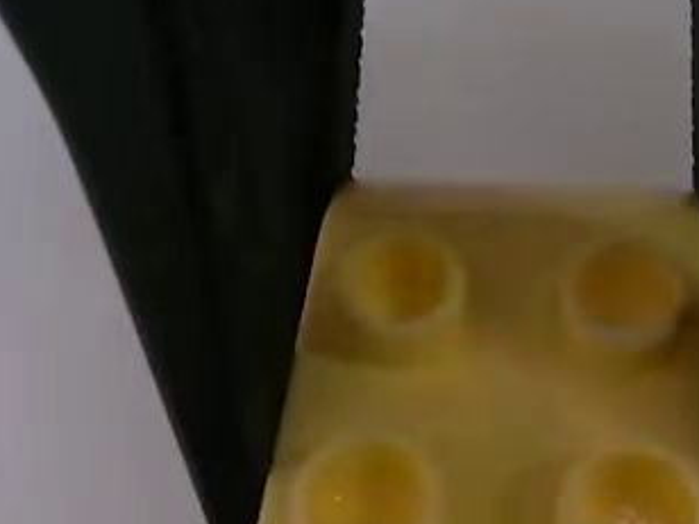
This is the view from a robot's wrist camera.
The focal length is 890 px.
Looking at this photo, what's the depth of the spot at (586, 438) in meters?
0.065 meters
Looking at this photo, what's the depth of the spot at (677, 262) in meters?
0.072 meters
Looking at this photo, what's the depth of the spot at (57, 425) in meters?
0.131 meters
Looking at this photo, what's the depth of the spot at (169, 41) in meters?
0.052 meters
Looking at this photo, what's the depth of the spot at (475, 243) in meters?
0.075 meters
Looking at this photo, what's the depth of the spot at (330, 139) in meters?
0.084 meters
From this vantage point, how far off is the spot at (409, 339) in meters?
0.071 meters
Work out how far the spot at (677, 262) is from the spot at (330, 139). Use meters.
0.034 meters
